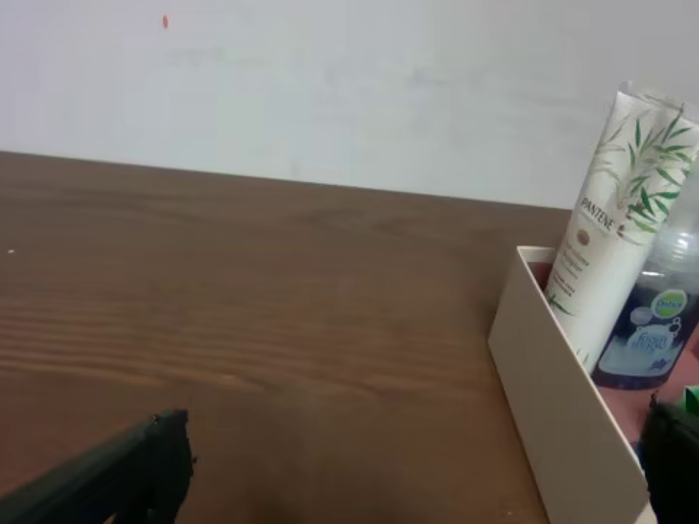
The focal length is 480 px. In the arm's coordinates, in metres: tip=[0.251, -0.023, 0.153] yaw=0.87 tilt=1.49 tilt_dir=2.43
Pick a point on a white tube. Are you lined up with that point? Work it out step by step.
White tube: pixel (657, 130)
Spot straight below the gripper: below the picture
Gap right in the picture ≈ 0.127 m
Gap up in the picture ≈ 0.182 m
Picture right, in the arm's axes = (cos(yaw), sin(yaw)) = (cos(0.87), sin(0.87)) = (0.645, 0.764)
Picture up, in the arm's axes = (-sin(yaw), cos(yaw)) = (-0.764, 0.645)
Move = gap right · picture right + gap up · picture up = 0.127 · (0.645, 0.764) + 0.182 · (-0.764, 0.645) = (-0.057, 0.214) m
Target = tip + move = (0.251, -0.023) + (-0.057, 0.214) = (0.194, 0.191) m
Length of the move = √((-0.057)² + 0.214²) = 0.221 m
Lined up (within 0.02 m)? 0.221 ≥ 0.02, so no
